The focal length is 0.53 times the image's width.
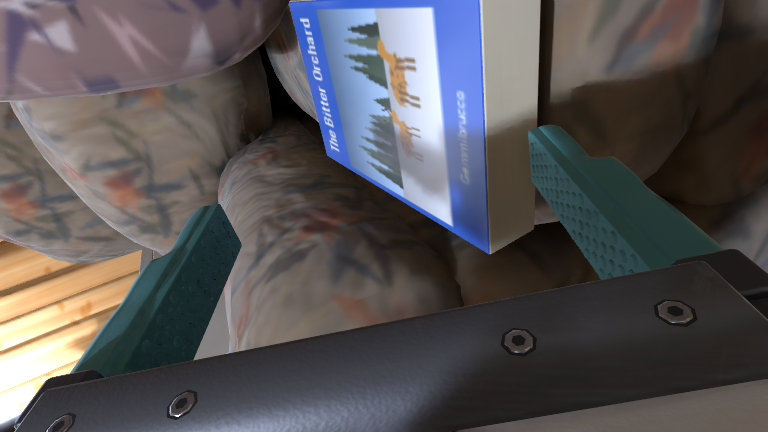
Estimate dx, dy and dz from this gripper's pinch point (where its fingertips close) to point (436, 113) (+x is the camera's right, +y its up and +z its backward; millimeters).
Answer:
(26, 36, -32)

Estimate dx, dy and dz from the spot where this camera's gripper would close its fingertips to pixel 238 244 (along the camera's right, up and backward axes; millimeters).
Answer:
(-52, -20, -7)

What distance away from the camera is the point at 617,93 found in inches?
7.60

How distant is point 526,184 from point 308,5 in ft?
0.55

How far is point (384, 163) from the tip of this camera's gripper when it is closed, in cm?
9.8

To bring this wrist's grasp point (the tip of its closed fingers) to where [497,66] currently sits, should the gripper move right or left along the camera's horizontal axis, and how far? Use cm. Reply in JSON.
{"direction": "right", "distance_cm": 4.5}

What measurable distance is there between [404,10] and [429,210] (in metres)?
0.10

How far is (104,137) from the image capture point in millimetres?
473

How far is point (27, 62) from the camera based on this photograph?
0.27 m

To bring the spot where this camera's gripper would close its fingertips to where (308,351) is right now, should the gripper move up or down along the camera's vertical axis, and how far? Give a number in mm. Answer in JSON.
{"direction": "down", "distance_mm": 30}

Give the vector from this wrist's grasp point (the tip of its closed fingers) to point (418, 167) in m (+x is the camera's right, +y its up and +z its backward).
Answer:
(0.021, 0.016, -0.064)

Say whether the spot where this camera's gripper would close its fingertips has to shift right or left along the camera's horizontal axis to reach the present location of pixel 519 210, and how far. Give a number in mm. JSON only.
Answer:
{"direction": "right", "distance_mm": 66}

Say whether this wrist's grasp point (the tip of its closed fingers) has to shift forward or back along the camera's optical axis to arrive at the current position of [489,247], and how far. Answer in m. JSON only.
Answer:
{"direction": "forward", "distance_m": 0.039}

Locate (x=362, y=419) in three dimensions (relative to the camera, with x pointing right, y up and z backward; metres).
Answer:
(-0.003, -0.026, -0.054)

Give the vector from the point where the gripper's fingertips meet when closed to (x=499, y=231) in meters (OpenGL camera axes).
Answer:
(0.056, -0.016, -0.038)

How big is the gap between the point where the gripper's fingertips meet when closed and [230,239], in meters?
0.06

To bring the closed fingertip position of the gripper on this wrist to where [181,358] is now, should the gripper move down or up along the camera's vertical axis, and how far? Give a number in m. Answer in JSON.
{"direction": "down", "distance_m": 0.047}

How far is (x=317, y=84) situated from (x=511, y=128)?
0.16 metres

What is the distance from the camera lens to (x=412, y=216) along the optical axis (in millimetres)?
336

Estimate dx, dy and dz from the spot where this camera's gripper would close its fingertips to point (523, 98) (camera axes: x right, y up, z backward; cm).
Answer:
(5.9, 3.8, -1.4)
